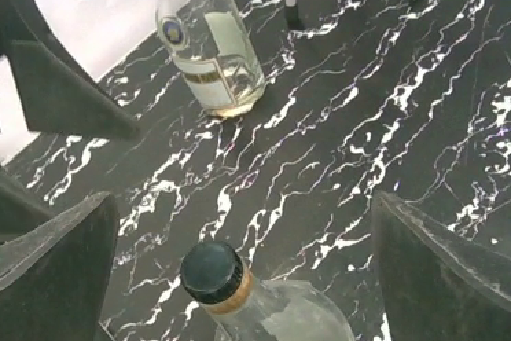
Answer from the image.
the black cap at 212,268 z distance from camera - 24.1 cm
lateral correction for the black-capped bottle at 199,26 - left
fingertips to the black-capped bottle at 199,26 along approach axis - 36.3 cm
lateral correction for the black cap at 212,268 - left
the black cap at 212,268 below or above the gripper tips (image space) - below
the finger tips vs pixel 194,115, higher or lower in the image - lower
